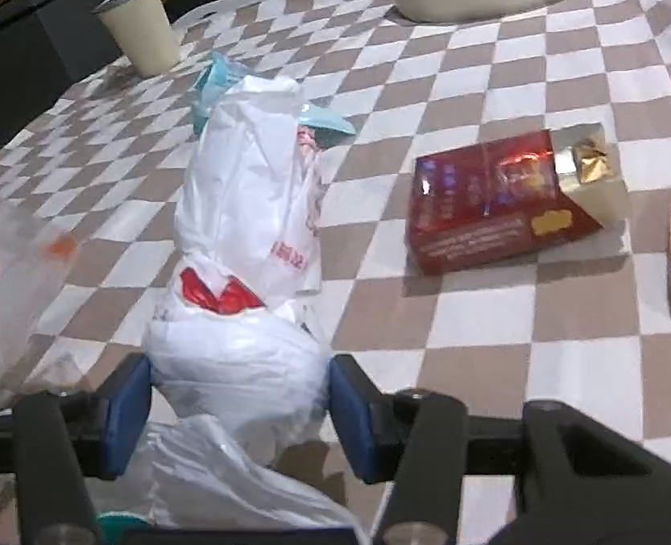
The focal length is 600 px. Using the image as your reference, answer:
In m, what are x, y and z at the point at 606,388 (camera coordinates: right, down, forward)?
(0.086, 0.037, 0.172)

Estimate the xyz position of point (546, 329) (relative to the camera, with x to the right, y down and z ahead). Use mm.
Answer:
(73, 20, 199)

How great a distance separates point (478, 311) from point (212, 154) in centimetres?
11.4

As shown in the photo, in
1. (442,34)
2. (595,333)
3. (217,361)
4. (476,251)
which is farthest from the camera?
(442,34)

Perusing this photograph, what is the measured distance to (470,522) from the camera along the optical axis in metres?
0.153

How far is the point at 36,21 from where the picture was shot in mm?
1276

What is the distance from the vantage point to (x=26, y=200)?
47.0cm

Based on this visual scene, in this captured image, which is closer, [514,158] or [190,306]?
[190,306]

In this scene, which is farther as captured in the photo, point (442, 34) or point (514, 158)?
point (442, 34)

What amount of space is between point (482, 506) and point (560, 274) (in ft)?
0.318

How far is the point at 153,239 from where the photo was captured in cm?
33.9

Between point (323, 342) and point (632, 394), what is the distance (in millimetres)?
100

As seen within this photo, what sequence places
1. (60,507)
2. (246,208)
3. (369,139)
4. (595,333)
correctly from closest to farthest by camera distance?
(60,507) → (246,208) → (595,333) → (369,139)

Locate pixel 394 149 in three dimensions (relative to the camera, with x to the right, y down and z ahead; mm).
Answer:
(34, -68, 331)

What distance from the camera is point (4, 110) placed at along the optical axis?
147.4 cm

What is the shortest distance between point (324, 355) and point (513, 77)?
276mm

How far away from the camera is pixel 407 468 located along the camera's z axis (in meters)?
0.076

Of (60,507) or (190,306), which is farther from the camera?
(190,306)

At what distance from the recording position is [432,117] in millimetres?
344

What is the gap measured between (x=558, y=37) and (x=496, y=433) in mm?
360

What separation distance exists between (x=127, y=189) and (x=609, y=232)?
0.324 metres

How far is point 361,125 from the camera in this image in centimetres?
36.8

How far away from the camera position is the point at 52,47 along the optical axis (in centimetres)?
132.3
